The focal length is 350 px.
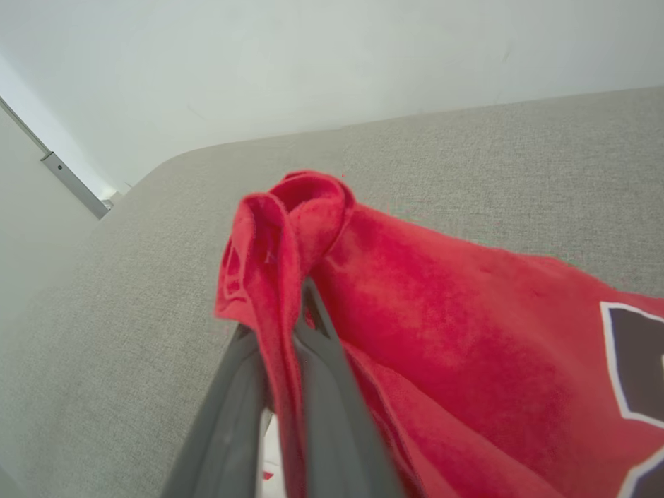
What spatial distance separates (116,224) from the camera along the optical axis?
1.612ft

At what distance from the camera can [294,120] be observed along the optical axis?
2.156 ft

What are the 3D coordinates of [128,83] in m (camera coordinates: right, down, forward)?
(-0.449, -0.366, 0.745)

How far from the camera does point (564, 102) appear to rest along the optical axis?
328 mm

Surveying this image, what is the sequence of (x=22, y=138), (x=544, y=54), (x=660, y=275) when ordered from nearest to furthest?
(x=660, y=275), (x=544, y=54), (x=22, y=138)

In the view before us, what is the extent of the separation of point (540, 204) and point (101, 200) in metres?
1.260

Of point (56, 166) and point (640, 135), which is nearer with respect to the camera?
point (640, 135)

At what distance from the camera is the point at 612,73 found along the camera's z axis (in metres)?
0.446

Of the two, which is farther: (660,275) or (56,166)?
(56,166)

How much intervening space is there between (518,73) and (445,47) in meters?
0.099

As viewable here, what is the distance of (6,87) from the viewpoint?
0.866 metres

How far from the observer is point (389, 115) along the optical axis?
0.583 metres

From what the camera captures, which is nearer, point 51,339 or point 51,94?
point 51,339

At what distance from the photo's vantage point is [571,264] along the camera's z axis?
0.653ft

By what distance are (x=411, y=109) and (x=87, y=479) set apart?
594mm

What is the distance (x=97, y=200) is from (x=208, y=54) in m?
0.741

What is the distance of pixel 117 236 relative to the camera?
450mm

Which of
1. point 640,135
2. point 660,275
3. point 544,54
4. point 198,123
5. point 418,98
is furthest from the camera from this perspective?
point 198,123

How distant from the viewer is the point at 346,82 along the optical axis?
57.3cm

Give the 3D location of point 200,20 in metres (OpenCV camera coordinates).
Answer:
(-0.220, -0.385, 0.585)

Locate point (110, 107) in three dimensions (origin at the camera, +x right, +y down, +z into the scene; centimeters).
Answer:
(-54.2, -35.0, 82.0)

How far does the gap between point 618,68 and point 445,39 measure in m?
0.204

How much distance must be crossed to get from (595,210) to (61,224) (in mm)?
1281
